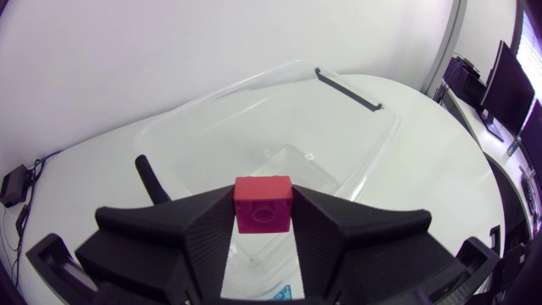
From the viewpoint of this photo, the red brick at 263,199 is 3.7 in away.
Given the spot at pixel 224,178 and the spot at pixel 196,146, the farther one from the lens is the spot at pixel 224,178.
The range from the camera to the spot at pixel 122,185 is 12.1 in.
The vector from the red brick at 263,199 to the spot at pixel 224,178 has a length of 8.7 in.
